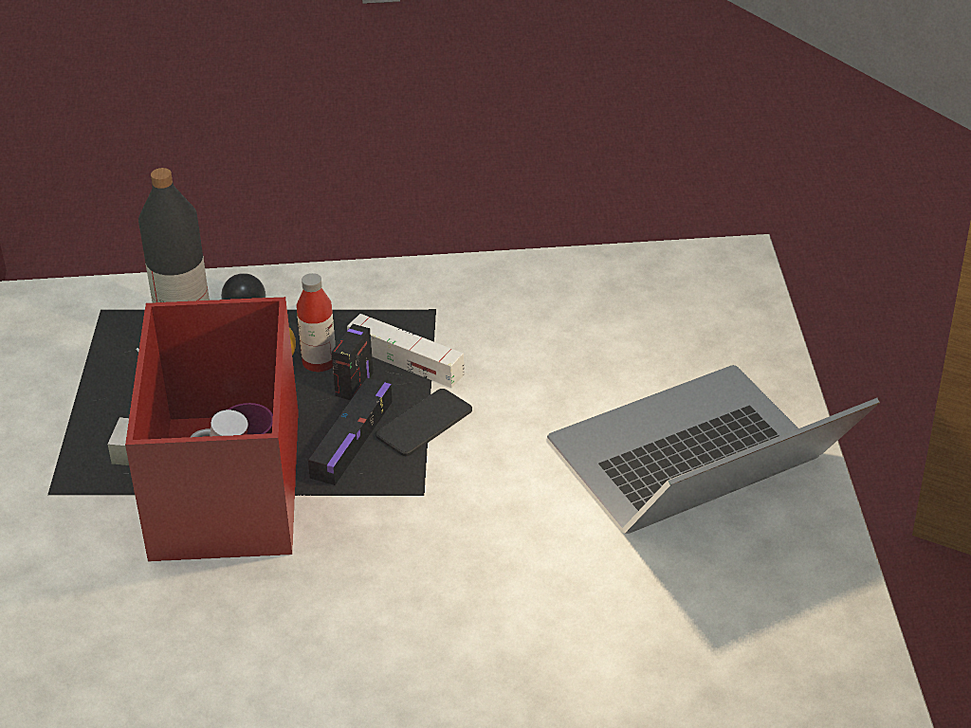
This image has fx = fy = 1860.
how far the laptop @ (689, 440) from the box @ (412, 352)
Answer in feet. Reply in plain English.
Around 1.5 ft, point to point.
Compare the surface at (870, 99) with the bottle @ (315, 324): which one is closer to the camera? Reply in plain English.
The closer one is the bottle @ (315, 324).
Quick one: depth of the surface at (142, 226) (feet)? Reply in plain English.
9.1 ft from the camera.
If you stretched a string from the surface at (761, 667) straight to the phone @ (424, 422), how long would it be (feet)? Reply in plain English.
That's roughly 2.1 ft.
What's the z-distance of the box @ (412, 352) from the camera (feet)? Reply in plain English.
9.3 ft from the camera.
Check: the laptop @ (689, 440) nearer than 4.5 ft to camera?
No
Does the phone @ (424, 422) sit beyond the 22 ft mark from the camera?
No
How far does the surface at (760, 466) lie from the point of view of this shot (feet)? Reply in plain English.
I'd say 8.4 ft.
